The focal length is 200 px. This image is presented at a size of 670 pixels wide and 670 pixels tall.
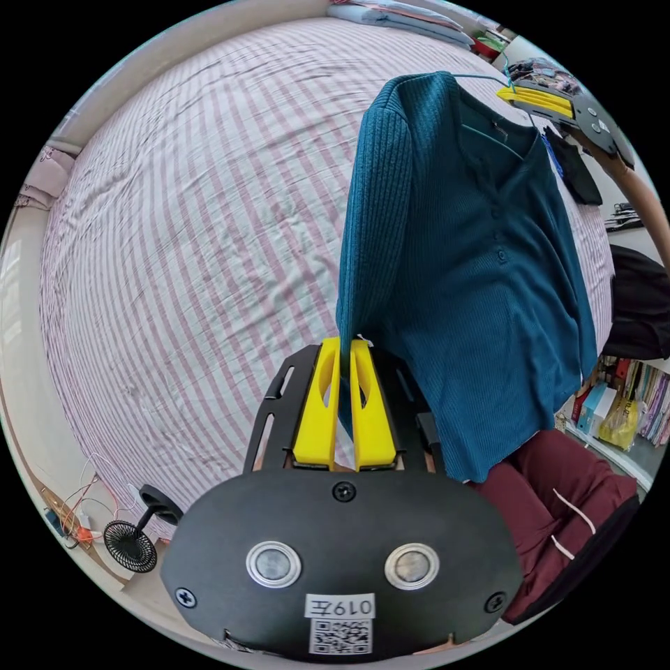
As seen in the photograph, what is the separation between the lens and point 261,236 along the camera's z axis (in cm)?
27.6

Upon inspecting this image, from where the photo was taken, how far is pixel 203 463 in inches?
13.44

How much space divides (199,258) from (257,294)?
0.135 meters

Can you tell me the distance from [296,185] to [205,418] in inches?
18.03

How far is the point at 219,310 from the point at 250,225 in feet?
0.491

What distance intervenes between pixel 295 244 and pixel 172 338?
0.943 feet

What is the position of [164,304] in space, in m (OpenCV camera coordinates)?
(-0.329, -0.067, 0.281)

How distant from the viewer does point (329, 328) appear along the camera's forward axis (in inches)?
11.93

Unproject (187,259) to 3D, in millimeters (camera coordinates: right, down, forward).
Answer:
(-270, -142, 272)

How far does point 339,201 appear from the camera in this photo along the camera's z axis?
270 mm

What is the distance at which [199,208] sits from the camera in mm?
254

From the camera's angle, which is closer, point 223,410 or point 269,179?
point 269,179

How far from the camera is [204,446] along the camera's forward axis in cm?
33.3

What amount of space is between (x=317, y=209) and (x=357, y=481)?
336mm

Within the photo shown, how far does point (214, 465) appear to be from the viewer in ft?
1.126

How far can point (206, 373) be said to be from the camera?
0.308m

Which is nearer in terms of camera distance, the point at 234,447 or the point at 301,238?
the point at 301,238

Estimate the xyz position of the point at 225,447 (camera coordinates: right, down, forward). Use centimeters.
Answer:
(-23.8, 22.5, 33.5)

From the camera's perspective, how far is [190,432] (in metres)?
0.326

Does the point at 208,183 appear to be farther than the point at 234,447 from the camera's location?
No

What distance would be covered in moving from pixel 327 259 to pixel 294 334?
12.7 cm
